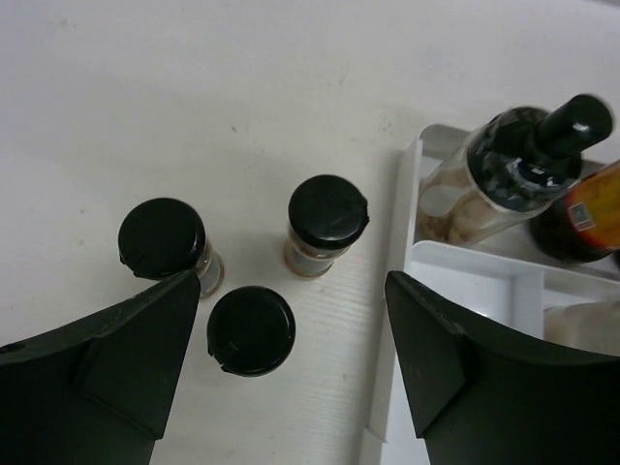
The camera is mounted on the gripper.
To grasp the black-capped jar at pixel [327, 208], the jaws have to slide right.
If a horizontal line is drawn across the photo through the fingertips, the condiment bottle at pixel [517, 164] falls above it.
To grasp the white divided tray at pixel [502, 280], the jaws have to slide right.
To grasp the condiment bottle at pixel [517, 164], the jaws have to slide right.
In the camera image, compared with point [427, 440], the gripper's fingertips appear higher.
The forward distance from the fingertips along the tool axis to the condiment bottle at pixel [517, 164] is 7 centimeters.
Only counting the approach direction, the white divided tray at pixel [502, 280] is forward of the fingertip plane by 8 centimeters.
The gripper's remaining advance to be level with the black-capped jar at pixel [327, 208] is 5 centimeters.
